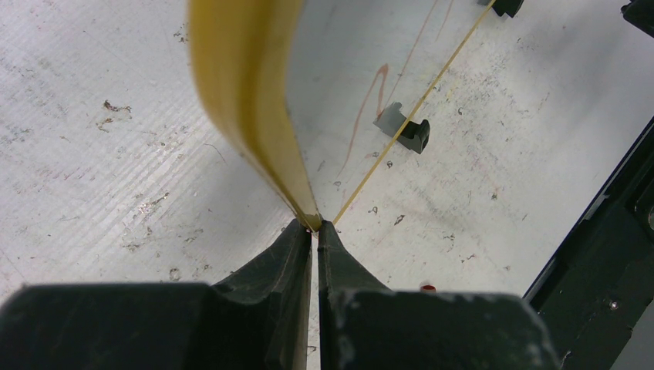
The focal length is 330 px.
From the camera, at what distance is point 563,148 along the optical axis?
313 millimetres

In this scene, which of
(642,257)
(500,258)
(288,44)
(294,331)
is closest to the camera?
(294,331)

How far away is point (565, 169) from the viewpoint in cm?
31.6

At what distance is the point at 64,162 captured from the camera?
7.51 inches

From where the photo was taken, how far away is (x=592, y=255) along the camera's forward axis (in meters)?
0.336

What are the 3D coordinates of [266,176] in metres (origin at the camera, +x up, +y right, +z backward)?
(0.009, -0.040, -0.228)

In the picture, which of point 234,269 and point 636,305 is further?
point 636,305

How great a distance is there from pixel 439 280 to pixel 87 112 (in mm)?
281

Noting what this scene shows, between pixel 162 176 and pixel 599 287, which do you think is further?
pixel 599 287

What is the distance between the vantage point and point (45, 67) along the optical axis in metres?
0.184

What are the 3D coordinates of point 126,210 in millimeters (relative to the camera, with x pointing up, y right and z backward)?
(-13, -122, -203)

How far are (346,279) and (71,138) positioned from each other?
0.637ft

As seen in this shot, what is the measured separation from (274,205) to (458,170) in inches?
6.12

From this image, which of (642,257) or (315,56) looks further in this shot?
(642,257)

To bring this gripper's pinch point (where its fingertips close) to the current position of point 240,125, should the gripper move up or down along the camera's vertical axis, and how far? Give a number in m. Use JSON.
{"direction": "up", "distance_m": 0.059}

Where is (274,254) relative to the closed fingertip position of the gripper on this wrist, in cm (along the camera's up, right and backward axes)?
(-0.3, -1.0, 5.0)

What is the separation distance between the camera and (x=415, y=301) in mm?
33

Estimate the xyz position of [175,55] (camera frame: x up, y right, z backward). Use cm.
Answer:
(8.2, -9.2, -20.4)

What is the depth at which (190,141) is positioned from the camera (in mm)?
211

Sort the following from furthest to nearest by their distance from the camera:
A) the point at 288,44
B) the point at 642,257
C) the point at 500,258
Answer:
the point at 642,257
the point at 500,258
the point at 288,44

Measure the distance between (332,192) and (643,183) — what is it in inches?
13.56

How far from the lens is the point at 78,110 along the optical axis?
191mm

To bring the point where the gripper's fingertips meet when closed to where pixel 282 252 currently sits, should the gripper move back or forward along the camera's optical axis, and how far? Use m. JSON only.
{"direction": "back", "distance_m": 0.048}

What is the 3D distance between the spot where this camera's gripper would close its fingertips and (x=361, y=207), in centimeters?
10.9

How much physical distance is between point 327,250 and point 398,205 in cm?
17.0

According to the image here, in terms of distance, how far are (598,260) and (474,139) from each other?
0.203 metres

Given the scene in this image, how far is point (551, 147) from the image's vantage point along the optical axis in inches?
12.13
